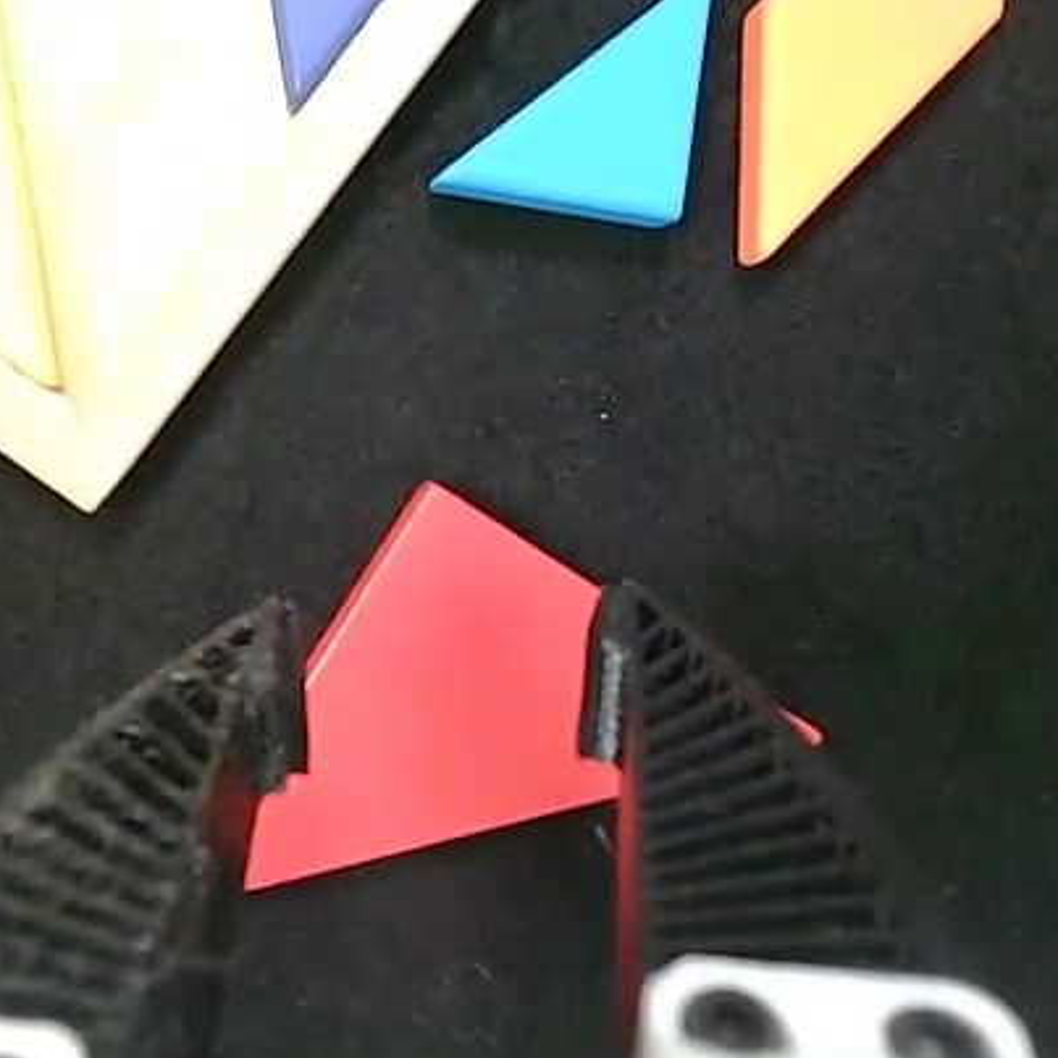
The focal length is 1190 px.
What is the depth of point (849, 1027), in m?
0.07
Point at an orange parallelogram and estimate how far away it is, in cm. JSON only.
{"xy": [872, 43], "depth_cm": 16.4}
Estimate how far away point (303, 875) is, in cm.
16.6
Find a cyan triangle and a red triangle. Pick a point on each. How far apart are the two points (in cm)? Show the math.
Cyan triangle: pixel (602, 122), depth ≈ 16.0 cm
Red triangle: pixel (452, 689), depth ≈ 16.5 cm
Difference across the image ≈ 8.0 cm
Depth difference = 16.5 - 16.0 = 0.5 cm
Straight-line distance = √(difference across the image² + depth difference²) = √(8.0² + 0.5²) = 8.0 cm
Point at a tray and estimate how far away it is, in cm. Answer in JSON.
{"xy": [137, 374], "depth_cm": 16.2}
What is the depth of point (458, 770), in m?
0.17
